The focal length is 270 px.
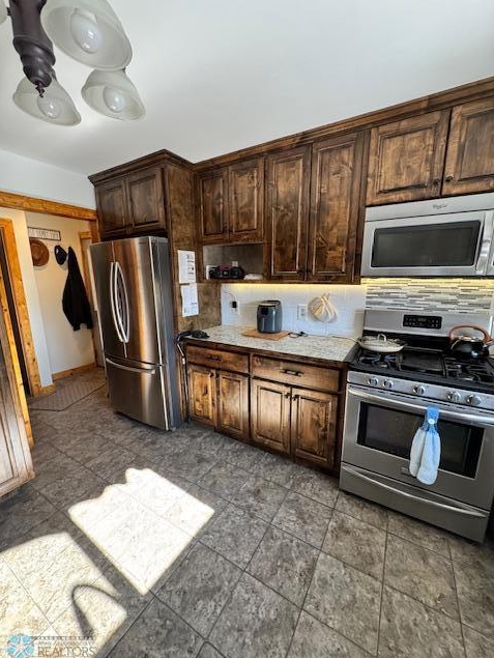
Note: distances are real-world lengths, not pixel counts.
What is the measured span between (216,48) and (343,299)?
5.76 feet

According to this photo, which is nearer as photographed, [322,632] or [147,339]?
[322,632]

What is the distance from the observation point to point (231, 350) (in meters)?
2.21

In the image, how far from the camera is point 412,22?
1070mm

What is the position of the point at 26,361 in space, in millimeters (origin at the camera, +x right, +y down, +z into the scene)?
(-2753, 402, 3330)

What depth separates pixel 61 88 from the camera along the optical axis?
1097 mm

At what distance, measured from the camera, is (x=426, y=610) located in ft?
3.97

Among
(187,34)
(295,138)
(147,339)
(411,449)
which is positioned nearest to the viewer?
(187,34)

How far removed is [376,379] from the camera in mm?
1579

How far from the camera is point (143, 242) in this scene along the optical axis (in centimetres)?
216

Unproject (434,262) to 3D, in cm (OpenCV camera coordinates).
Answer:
(115, -41, 165)

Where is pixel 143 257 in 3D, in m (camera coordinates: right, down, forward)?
(-0.85, -0.59, 2.20)

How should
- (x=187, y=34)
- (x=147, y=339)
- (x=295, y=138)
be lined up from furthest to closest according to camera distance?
1. (x=147, y=339)
2. (x=295, y=138)
3. (x=187, y=34)

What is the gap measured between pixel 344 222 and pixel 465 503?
1842mm

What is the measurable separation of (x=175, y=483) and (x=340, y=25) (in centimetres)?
268

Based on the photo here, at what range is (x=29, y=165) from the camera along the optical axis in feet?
7.27

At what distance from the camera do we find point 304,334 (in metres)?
2.45

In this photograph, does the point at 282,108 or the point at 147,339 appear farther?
the point at 147,339

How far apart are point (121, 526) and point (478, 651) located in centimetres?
180

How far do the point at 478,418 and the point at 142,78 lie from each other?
2.42 m

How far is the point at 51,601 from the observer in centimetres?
126

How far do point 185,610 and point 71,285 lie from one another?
4074 mm

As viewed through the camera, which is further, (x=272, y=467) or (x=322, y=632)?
(x=272, y=467)
